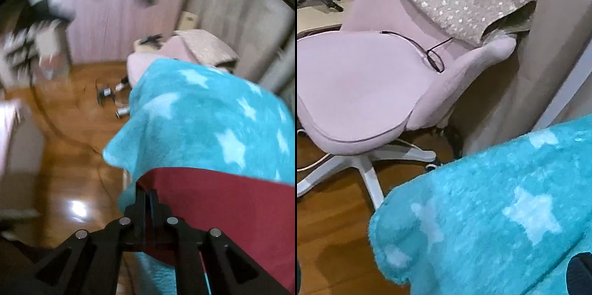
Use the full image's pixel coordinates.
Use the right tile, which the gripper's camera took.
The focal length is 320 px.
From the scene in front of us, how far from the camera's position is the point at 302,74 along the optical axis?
2.461ft

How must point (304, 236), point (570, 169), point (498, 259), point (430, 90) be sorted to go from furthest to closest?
point (304, 236) → point (430, 90) → point (570, 169) → point (498, 259)

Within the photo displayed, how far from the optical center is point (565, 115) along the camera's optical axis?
2.197 ft

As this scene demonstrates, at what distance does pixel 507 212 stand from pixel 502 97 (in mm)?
665

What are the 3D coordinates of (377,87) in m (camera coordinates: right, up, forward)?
(-0.169, 0.154, 0.784)

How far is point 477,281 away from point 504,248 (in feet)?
0.105

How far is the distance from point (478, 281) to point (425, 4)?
836 millimetres

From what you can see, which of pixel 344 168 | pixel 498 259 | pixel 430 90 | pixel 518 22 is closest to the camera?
pixel 498 259

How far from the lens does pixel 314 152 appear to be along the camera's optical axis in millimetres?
1132

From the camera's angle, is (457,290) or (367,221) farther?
(367,221)

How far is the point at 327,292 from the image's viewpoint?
823 millimetres

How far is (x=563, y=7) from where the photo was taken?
60.9cm

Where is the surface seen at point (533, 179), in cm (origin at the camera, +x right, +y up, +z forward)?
(8.1, -2.9, 28.0)

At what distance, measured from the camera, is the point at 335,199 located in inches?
40.39

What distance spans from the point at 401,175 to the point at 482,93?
422 millimetres

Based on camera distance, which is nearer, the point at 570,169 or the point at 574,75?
the point at 570,169

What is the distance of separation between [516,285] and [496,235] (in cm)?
4.2

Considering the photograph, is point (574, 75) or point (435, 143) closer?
point (574, 75)

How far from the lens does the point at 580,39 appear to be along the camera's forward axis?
0.622 metres

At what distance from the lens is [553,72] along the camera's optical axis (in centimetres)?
70.8

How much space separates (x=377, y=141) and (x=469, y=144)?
47.1 cm

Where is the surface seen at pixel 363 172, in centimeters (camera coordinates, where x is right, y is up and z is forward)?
(-26.6, -8.2, 101.1)

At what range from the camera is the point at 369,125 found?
27.72 inches
